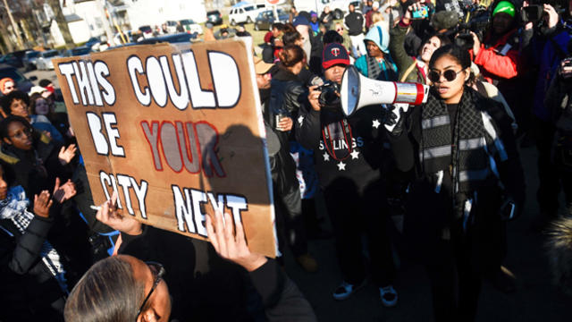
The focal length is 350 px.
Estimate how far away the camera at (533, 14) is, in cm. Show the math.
Endpoints: (520, 13), (543, 13)
Real span ≈ 22.7 cm
Span in the image = 543 − 520 = 23 px
Depth = focal length × real span / span in the image = 350 × 22.7 / 23 = 345.4 cm
